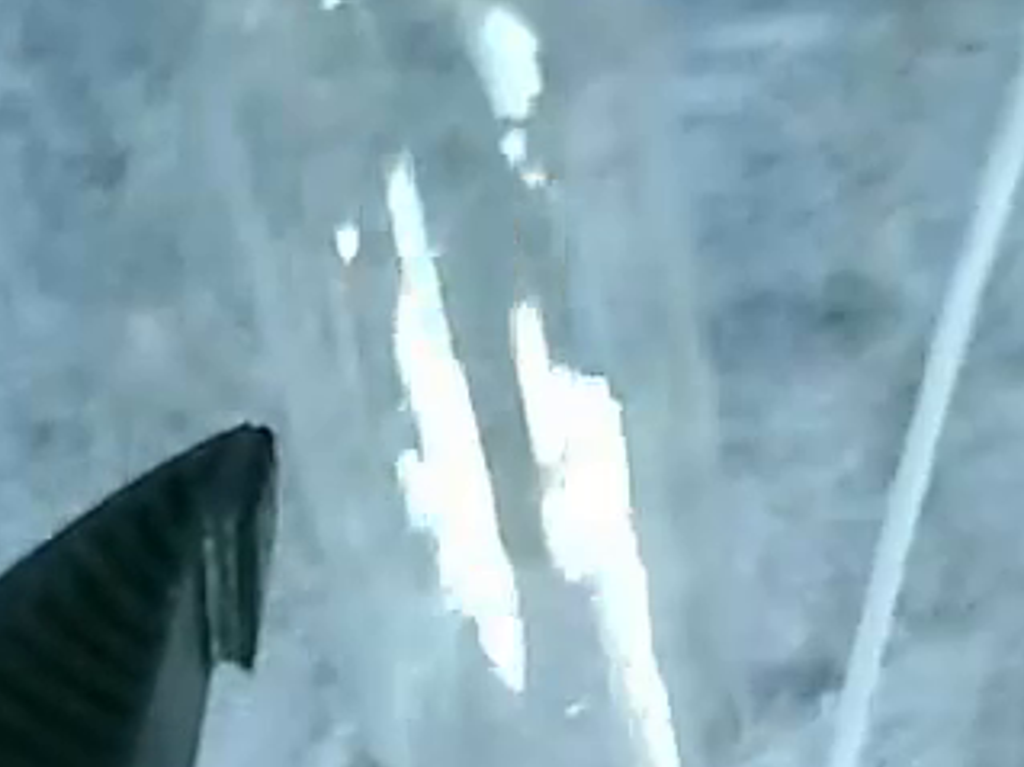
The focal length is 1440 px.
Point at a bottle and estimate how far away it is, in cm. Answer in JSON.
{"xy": [441, 158], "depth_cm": 14.6}
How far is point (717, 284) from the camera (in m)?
0.162
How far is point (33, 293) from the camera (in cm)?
16.8
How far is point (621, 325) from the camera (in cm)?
15.8
